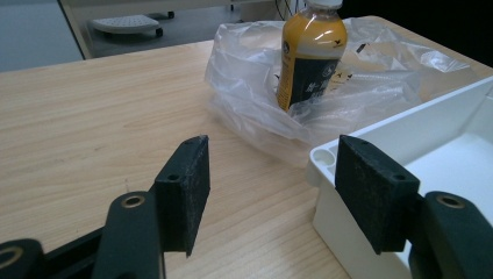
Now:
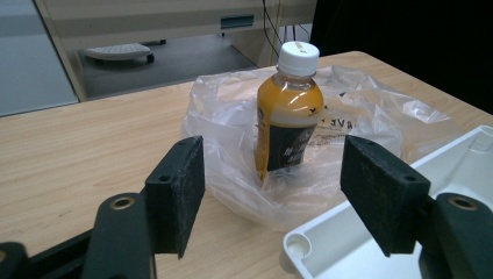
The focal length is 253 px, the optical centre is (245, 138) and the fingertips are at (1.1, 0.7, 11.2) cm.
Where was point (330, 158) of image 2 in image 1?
[352, 91]
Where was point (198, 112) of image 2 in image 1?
[225, 50]
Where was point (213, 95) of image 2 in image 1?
[236, 42]
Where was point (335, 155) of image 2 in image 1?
[356, 89]
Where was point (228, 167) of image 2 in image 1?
[255, 95]
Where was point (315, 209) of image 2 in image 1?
[339, 131]
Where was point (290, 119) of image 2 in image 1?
[315, 51]
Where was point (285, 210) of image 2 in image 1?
[311, 131]
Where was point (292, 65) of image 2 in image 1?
out of view
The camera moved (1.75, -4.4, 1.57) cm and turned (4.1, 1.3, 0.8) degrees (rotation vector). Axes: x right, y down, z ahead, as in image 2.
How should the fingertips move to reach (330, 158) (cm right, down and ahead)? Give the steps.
Match in image 1: (352, 91)
Lens distortion: small
Corrected for the turn = (352, 91) rotated by (-4.1, -1.3, -0.8) degrees = (344, 108)
Shift in y = 108 - 158 = -50 px
Pixels from centre = 108 - 138 = -30 px
Depth = (focal length * move down - pixels from centre * move ahead) / shift = (253 * (-4.4) - (-30) * 1.57) / (-50) = (-1113.2 - (-47.1)) / (-50) = -1066.1 / (-50) = 21.3 cm
Right of the camera = (x - centre x) * depth / focal length = (330 - 245) * 21.3 / 253 = 7.2 cm
Down from the camera = (y - centre y) * depth / focal length = (158 - 138) * 21.3 / 253 = 1.7 cm
Offset = (right, down, depth) - fingertips = (7.2, 1.7, 21.3) - (1.1, 0.7, 11.2) = (6.1, 1.0, 10.1) cm
Between the fingers? no
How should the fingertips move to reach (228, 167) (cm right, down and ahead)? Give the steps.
Match in image 1: (255, 95)
Lens distortion: small
Corrected for the turn = (255, 95) rotated by (-4.1, -1.3, -0.8) degrees = (249, 113)
Shift in y = 113 - 167 = -54 px
Pixels from centre = 113 - 138 = -25 px
Depth = (focal length * move down - pixels from centre * move ahead) / shift = (253 * (-4.4) - (-25) * 1.57) / (-54) = (-1113.2 - (-39.25)) / (-54) = -1073.95 / (-54) = 19.9 cm
Right of the camera = (x - centre x) * depth / focal length = (228 - 245) * 19.9 / 253 = -1.3 cm
Down from the camera = (y - centre y) * depth / focal length = (167 - 138) * 19.9 / 253 = 2.3 cm
Offset = (right, down, depth) - fingertips = (-1.3, 2.3, 19.9) - (1.1, 0.7, 11.2) = (-2.4, 1.6, 8.7) cm
Between the fingers? no
